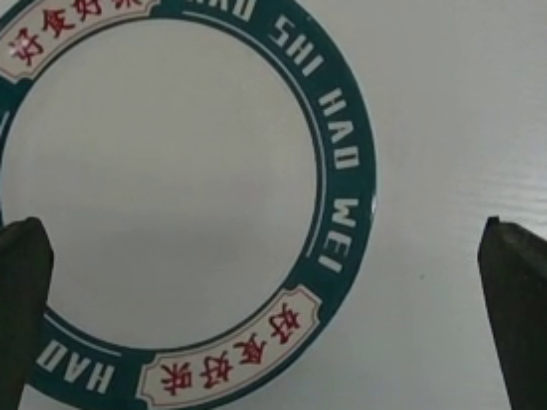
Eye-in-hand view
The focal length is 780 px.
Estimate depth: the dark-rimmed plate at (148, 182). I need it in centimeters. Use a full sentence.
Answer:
In this image, the depth of the dark-rimmed plate at (148, 182) is roughly 31.5 cm.
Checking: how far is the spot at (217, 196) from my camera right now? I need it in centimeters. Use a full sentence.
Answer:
The depth of the spot at (217, 196) is 31.0 cm.
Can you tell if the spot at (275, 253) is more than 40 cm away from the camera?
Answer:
No.
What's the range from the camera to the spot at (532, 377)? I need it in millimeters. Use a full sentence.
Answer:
In this image, the depth of the spot at (532, 377) is roughly 118 mm.
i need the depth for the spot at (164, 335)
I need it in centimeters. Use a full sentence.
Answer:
The spot at (164, 335) has a depth from the camera of 31.1 cm.
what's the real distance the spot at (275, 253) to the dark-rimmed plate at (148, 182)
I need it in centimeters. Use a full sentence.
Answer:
Going straight from the spot at (275, 253) to the dark-rimmed plate at (148, 182) covers 5.9 cm.
